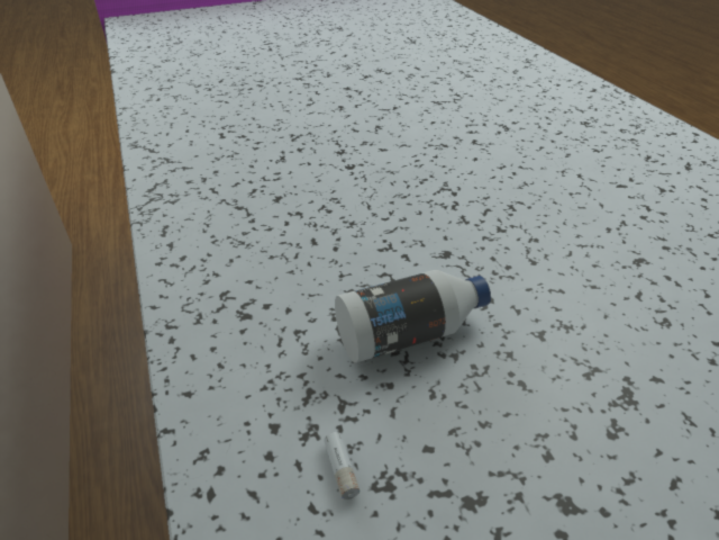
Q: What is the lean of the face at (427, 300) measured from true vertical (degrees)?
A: 55
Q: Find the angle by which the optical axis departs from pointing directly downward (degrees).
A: 50
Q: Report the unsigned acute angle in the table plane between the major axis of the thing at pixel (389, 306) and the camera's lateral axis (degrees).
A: 21
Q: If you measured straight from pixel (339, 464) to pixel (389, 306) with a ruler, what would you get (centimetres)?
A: 13.7
